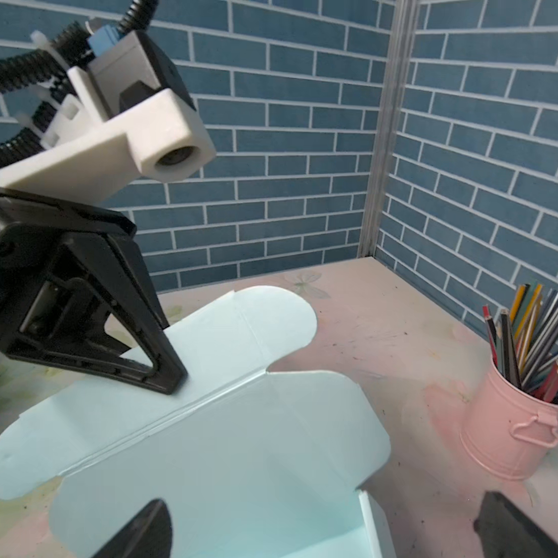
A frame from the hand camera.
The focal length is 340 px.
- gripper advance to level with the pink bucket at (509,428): 21.2cm
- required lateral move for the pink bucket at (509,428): right
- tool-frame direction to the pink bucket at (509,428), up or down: down
